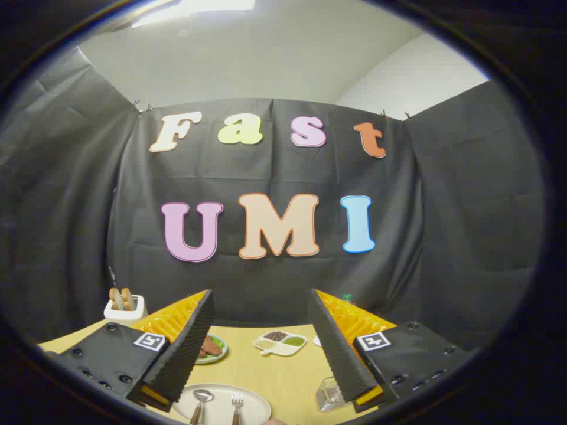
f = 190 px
How far does pixel (324, 262) lie from the point of view of this shot? Give it in cm. Roughly is fine.
=> 80
How far does the divided snack dish near (280, 343) lie from the point of view of this shot? Give it in cm. Roughly is fine.
=> 51
How far does the white toast holder near (125, 307) lie from the point of view of this shot? Give it in cm. Roughly is fine.
=> 37
How far does pixel (368, 298) lie from the point of view of this shot? Give it in cm. Roughly is fine.
=> 75
How far does pixel (173, 251) lie from the point of view of this shot? Give it in cm. Roughly is fine.
=> 73
How far does pixel (360, 111) lie from the point of view of this shot? Give it in cm. Roughly is fine.
=> 101
How far back from the lens is pixel (313, 154)? Give it in cm. Roughly is fine.
=> 91
